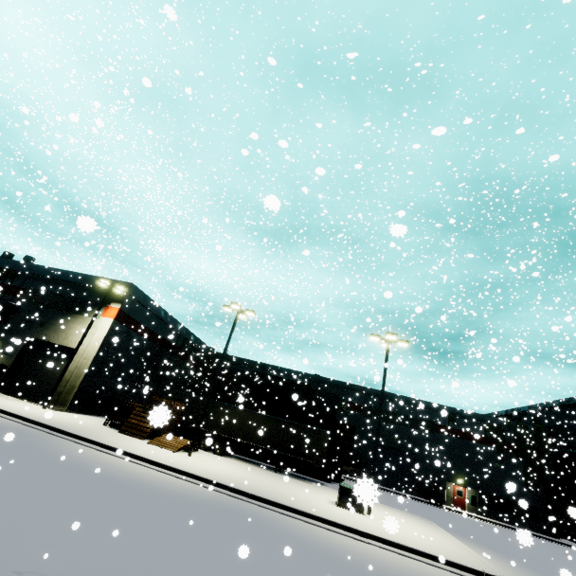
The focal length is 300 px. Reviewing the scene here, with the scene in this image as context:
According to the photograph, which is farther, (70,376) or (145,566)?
(70,376)

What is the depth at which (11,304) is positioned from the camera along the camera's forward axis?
2661cm

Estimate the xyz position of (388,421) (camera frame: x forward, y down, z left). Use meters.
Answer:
(39.29, 17.34, -13.09)

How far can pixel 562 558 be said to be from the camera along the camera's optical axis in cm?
2188

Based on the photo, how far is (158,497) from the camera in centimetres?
1004

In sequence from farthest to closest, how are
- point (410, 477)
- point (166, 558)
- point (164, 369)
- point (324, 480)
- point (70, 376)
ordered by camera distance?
point (410, 477), point (164, 369), point (324, 480), point (70, 376), point (166, 558)

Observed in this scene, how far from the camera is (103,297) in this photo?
2420 centimetres

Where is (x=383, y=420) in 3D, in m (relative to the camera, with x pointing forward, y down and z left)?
(39.41, 17.27, -12.40)

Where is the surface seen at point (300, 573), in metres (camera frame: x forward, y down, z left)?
(7.43, 7.07, -0.32)

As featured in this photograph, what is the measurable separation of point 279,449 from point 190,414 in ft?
28.5

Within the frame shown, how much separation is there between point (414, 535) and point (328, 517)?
15.9 feet

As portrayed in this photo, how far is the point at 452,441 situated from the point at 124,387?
125 ft

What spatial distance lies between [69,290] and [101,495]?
24054 millimetres

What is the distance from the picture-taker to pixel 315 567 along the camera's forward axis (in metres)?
8.04

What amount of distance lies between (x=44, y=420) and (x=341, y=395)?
3309 centimetres

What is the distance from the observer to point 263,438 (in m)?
25.9

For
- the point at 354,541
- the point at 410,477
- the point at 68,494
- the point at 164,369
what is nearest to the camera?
the point at 68,494

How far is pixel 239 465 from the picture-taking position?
2037cm

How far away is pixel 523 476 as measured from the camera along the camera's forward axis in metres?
35.0

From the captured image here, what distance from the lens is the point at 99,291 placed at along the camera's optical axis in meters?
26.9

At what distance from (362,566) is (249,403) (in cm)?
2387

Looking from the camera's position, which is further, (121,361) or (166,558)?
(121,361)

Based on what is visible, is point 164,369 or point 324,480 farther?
point 164,369
